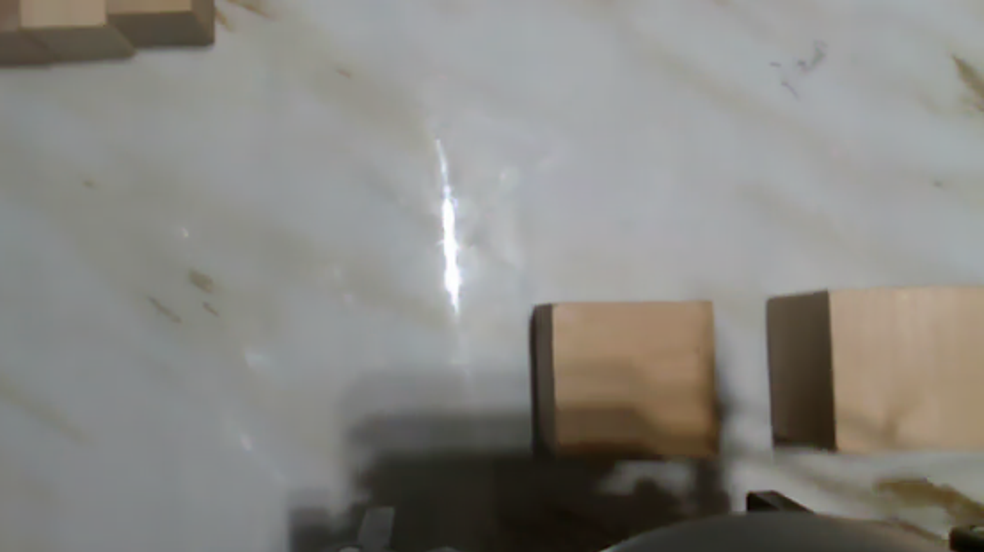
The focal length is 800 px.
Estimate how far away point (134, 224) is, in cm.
30.2
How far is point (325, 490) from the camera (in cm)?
29.8
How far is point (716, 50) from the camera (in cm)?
30.2
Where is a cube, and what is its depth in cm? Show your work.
Position in the image: (626, 402)
Edges: (626, 302), (626, 453)
Size in pixels = 453 − 302 = 151 px
True size ≈ 4.7 cm
Depth = focal length × true size ÷ size in pixels = 800 × 4.7 ÷ 151 = 24.9 cm
